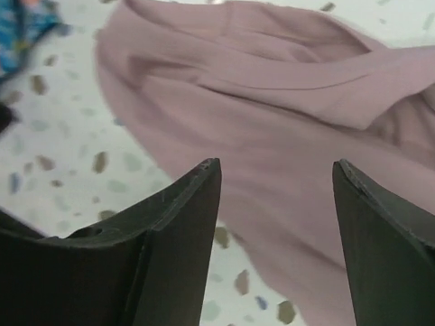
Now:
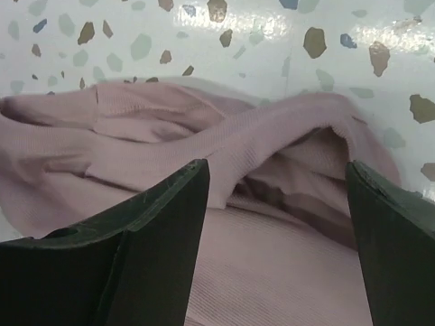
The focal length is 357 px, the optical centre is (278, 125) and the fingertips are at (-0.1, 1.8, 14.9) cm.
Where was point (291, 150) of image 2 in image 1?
[428, 93]
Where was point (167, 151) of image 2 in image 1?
[302, 71]
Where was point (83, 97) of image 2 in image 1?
[213, 11]
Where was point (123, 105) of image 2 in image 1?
[257, 24]
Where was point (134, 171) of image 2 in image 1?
[259, 84]
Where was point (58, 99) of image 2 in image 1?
[183, 8]
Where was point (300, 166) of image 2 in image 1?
[430, 110]
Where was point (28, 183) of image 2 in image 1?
[129, 82]
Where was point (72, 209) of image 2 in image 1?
[171, 118]
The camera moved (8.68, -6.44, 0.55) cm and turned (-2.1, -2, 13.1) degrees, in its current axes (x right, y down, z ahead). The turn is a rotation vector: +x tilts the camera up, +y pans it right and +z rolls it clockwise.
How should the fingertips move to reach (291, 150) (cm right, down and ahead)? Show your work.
Match in image 1: (428, 93)
Lens distortion: small
Without the rotation = (428, 93) rotated by (2.1, 2, -13.1) degrees = (431, 44)
Disparity in x = 431 - 291 = 140 px
Pixels from centre = 431 - 278 = 153 px
Depth = (focal length * move right - pixels from centre * move ahead) / disparity = (357 * 8.68 - 153 * 0.55) / 140 = (3098.76 - 84.15) / 140 = 3014.61 / 140 = 21.5 cm
Right of the camera = (x - centre x) * depth / focal length = (291 - 278) * 21.5 / 357 = 0.8 cm
Down from the camera = (y - centre y) * depth / focal length = (150 - 125) * 21.5 / 357 = 1.5 cm
Offset = (right, down, depth) - fingertips = (0.8, 1.5, 21.5) - (-0.1, 1.8, 14.9) = (0.9, -0.3, 6.6) cm
Between the fingers? no
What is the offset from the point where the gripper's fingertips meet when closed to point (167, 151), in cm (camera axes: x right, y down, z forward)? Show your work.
Match in image 1: (302, 71)
Lens distortion: small
Without the rotation = (302, 71) rotated by (2.1, 2, -13.1) degrees = (300, 52)
Disparity in x = 300 - 167 = 133 px
Pixels from centre = 300 - 278 = 22 px
Depth = (focal length * move right - pixels from centre * move ahead) / disparity = (357 * 8.68 - 22 * 0.55) / 133 = (3098.76 - 12.1) / 133 = 3086.66 / 133 = 23.2 cm
Right of the camera = (x - centre x) * depth / focal length = (167 - 278) * 23.2 / 357 = -7.2 cm
Down from the camera = (y - centre y) * depth / focal length = (151 - 125) * 23.2 / 357 = 1.7 cm
Offset = (right, down, depth) - fingertips = (-7.2, 1.7, 23.2) - (-0.1, 1.8, 14.9) = (-7.1, -0.1, 8.3) cm
Between the fingers? no
